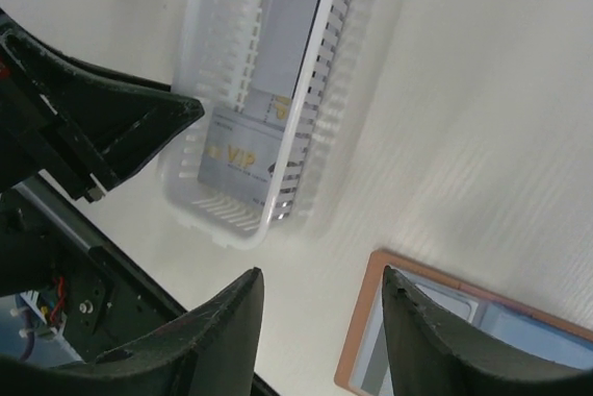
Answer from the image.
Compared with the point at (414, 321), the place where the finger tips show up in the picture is higher.
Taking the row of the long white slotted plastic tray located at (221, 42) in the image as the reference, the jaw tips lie below it.
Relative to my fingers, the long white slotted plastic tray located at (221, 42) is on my left.
